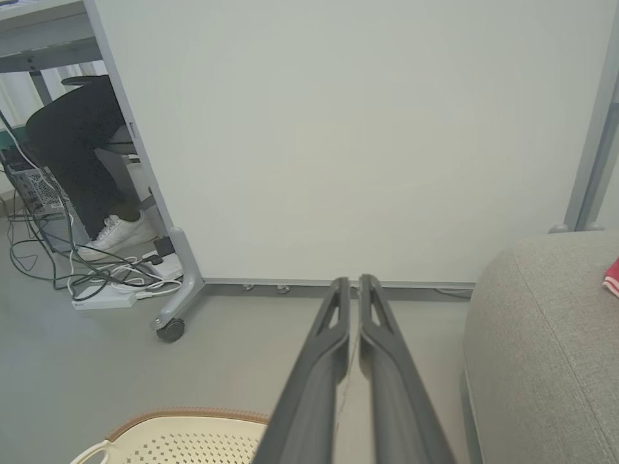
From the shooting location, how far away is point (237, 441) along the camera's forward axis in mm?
445

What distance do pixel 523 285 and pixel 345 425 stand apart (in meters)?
0.38

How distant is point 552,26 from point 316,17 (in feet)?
1.30

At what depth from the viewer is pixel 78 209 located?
1.24m

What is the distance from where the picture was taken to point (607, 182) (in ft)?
1.82

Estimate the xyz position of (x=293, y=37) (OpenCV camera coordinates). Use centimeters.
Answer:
(-2.8, -34.9, 56.8)

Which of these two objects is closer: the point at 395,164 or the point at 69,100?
the point at 395,164

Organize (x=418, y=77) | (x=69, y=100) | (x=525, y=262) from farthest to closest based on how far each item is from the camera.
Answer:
1. (x=69, y=100)
2. (x=418, y=77)
3. (x=525, y=262)

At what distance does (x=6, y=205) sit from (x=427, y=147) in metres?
2.33

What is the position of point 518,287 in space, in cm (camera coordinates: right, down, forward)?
(24.1, 6.5, 33.9)

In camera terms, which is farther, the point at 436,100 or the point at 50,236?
the point at 50,236

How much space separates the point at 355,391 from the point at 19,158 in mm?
1384

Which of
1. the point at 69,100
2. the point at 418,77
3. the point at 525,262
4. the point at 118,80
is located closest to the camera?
the point at 525,262

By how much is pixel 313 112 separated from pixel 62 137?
99.5 centimetres

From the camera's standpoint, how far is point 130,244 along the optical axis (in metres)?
1.36

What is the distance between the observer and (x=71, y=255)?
3.974 ft

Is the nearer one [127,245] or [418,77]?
[418,77]

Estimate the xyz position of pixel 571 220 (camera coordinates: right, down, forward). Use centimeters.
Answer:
(55.7, -2.5, 60.7)

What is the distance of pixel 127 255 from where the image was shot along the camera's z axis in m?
1.29

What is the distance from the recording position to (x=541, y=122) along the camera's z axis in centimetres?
53.8

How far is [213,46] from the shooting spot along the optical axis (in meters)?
0.61

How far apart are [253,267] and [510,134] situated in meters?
0.67

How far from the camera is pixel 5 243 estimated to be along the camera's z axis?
5.008 feet
